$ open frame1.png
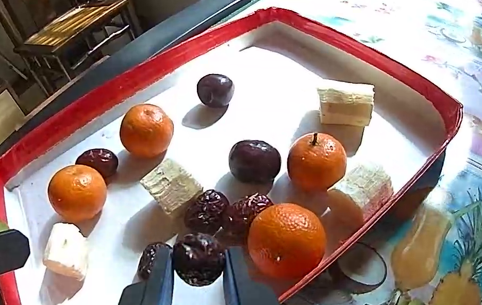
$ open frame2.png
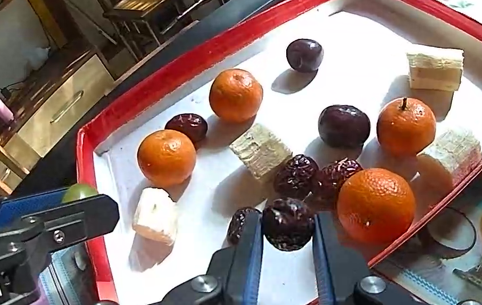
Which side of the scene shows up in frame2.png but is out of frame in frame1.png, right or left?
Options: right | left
left

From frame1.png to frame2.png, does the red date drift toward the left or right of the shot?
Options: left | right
right

